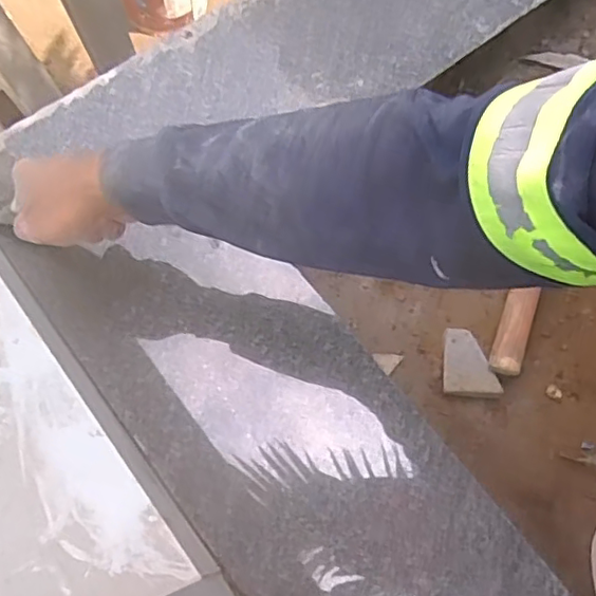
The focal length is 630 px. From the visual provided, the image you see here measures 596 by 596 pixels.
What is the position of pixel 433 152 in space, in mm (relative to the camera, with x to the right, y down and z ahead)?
(67, -71, 303)

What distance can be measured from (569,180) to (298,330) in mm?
349

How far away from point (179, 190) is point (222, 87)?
0.959 ft

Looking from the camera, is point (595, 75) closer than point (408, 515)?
Yes

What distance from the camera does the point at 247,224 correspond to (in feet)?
1.275

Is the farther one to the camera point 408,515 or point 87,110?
point 87,110

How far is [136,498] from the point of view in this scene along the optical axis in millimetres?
437

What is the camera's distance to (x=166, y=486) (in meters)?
0.513

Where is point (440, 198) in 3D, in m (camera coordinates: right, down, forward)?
(0.070, -0.049, 0.304)

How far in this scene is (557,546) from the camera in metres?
0.574

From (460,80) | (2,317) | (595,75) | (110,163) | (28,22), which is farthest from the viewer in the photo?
(28,22)

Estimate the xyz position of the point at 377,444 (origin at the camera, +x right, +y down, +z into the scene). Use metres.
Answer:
(0.067, 0.122, 0.520)

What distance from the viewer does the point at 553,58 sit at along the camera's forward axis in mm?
741

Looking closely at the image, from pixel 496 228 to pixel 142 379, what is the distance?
36.1cm

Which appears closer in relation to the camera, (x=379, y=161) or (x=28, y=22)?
(x=379, y=161)

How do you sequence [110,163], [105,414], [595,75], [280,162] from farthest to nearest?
[105,414] → [110,163] → [280,162] → [595,75]

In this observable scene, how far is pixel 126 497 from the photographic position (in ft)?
1.437

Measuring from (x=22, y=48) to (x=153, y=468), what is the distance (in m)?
1.077

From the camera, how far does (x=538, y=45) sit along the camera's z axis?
29.53 inches

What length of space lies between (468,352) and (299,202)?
356 mm

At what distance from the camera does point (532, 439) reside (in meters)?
0.615

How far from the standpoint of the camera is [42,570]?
1.394 ft

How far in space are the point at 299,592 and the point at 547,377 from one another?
332 mm
